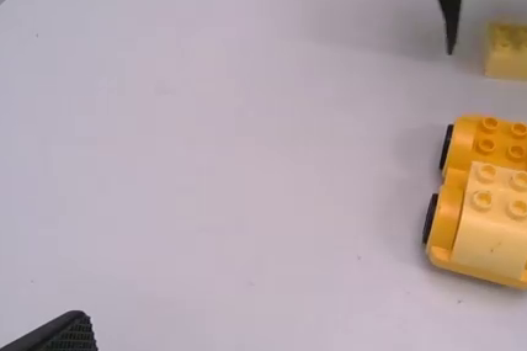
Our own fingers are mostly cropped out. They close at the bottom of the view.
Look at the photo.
Horizontally, the loose block at <511, 53> is offset from the gripper to the right.
The distance from the camera to the loose block at <511, 53> is 309mm.
From the hand's current position, the top block at <495, 232> is to the right.
Relative to the camera, the top block at <495, 232> sits at a depth of 216mm.
